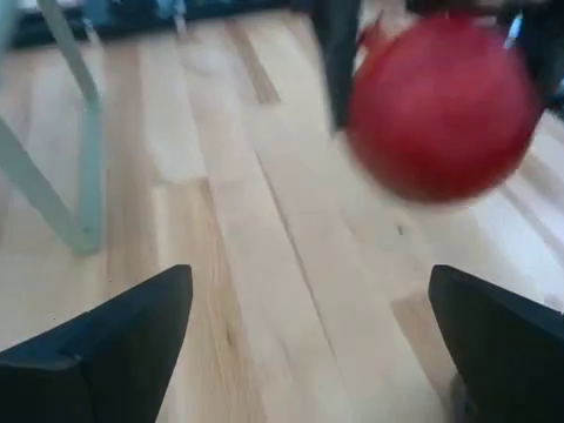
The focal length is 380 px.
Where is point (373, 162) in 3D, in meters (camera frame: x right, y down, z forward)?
(0.036, -0.019, 0.151)

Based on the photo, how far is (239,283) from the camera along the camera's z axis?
242mm

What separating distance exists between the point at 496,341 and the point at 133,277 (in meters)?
0.220

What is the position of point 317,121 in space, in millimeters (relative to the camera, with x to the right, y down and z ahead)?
(33, -82, 350)

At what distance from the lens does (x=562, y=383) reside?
0.206 ft

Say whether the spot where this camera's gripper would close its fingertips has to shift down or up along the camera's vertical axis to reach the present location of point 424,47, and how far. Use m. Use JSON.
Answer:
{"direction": "up", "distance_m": 0.081}

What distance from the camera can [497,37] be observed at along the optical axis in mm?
142

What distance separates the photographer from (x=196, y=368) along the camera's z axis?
0.679 ft

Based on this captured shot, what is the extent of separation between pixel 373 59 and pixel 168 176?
0.670 feet

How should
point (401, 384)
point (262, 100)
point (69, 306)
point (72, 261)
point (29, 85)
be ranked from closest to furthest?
1. point (401, 384)
2. point (69, 306)
3. point (72, 261)
4. point (262, 100)
5. point (29, 85)

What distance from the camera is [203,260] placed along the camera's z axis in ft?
0.833

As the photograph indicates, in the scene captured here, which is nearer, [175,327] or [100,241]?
[175,327]

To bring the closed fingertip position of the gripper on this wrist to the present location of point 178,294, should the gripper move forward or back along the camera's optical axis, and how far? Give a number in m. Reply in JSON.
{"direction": "back", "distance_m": 0.017}

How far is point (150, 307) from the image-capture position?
7.8 centimetres

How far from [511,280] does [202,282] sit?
195 millimetres

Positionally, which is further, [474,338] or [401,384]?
[401,384]

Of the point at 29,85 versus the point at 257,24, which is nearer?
the point at 29,85

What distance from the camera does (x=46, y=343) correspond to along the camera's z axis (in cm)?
6.1

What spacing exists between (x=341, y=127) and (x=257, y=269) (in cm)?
12.0

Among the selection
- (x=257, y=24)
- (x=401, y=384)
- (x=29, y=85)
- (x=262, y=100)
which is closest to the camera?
(x=401, y=384)

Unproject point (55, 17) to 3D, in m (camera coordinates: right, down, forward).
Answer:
(-0.192, -0.165, 0.322)

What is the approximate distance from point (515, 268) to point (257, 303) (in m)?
0.166

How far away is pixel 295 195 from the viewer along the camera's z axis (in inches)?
11.42

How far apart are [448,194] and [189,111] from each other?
0.933ft

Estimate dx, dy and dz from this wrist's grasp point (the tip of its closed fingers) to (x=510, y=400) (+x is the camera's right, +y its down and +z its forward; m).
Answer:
(0.035, 0.018, -0.034)

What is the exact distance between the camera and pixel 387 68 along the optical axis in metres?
0.145

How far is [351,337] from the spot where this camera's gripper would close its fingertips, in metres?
0.122
